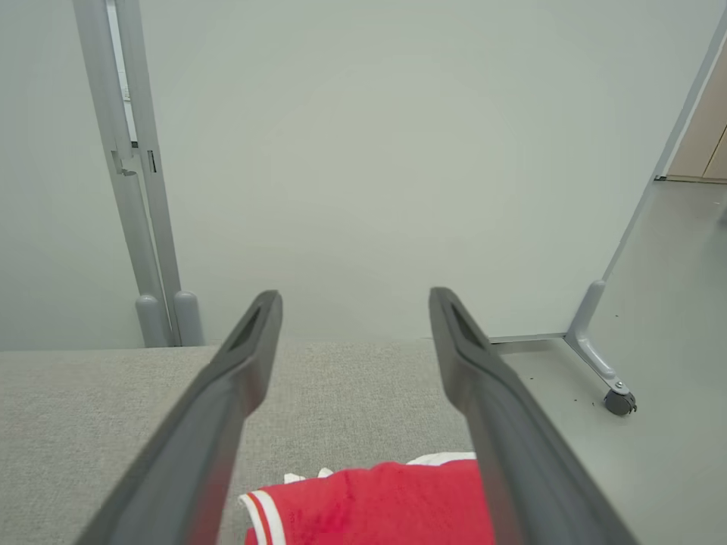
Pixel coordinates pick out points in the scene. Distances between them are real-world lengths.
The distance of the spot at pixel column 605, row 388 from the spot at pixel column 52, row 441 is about 107.1 cm.
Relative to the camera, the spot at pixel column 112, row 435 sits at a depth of 27.7 cm.
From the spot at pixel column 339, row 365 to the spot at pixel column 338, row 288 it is 28.3 cm.
